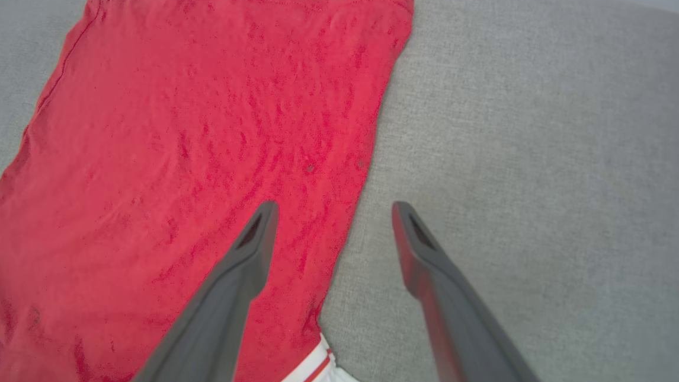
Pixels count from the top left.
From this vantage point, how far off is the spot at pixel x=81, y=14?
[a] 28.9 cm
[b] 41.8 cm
a
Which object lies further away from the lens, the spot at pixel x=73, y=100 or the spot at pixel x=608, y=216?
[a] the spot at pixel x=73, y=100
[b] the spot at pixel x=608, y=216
a
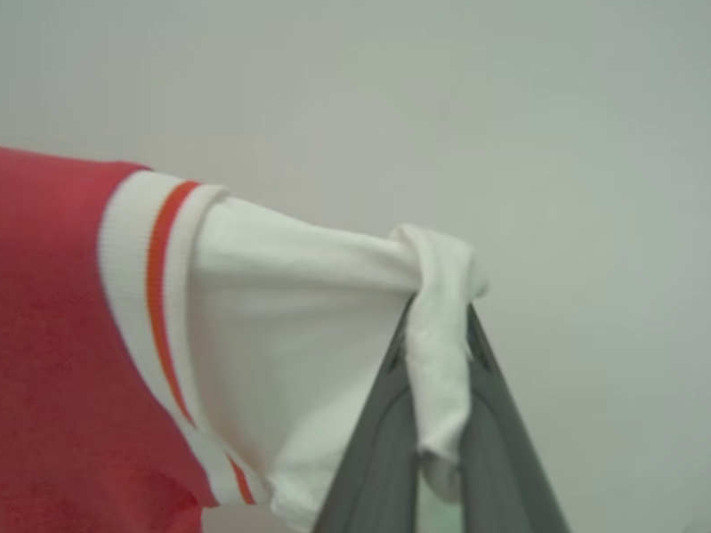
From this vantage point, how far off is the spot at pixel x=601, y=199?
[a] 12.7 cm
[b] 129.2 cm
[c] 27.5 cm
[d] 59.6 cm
c
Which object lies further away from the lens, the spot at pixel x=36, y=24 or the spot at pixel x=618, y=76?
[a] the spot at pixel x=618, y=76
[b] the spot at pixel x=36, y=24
b
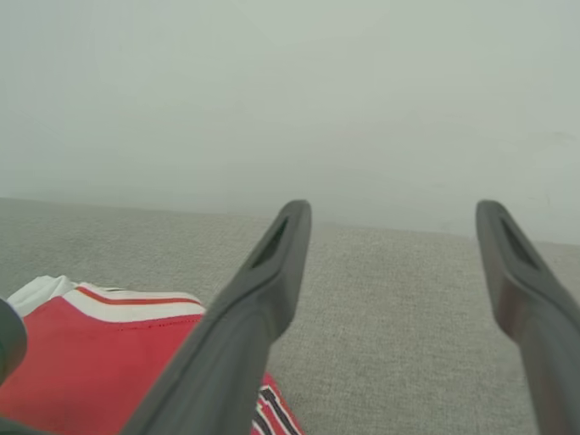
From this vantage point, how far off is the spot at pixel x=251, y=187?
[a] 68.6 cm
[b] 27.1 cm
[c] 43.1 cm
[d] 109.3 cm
a
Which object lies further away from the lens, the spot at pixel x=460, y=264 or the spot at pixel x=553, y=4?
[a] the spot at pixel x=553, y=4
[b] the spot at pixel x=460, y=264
a
